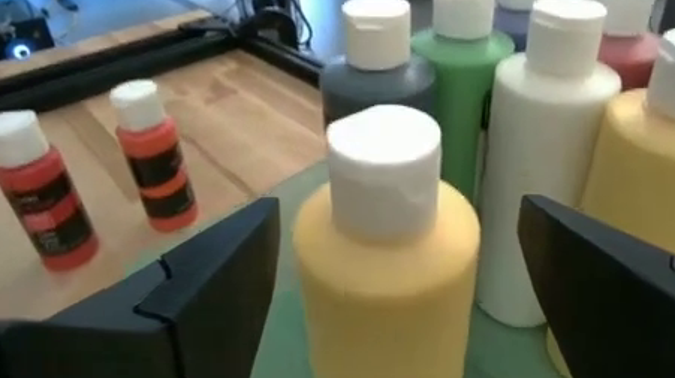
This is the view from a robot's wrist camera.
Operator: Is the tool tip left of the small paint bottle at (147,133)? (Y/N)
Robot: N
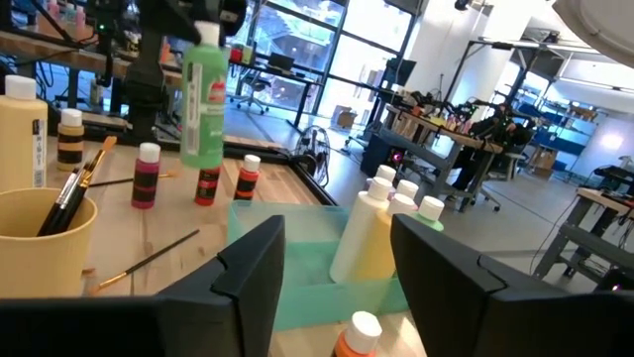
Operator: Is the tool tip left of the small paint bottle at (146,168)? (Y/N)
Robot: N
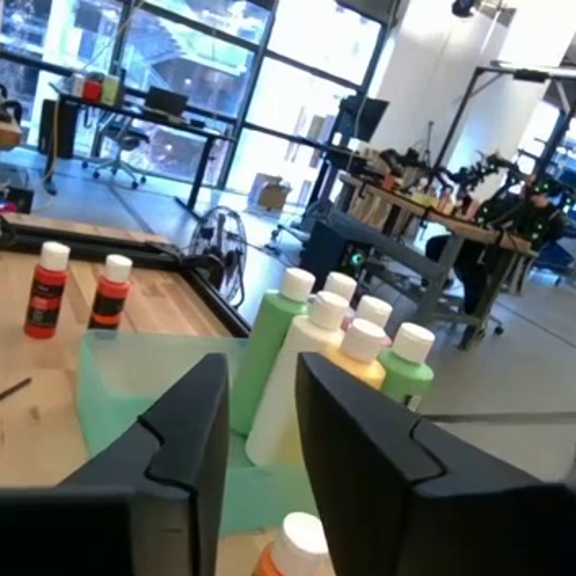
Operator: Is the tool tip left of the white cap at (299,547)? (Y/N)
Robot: Y
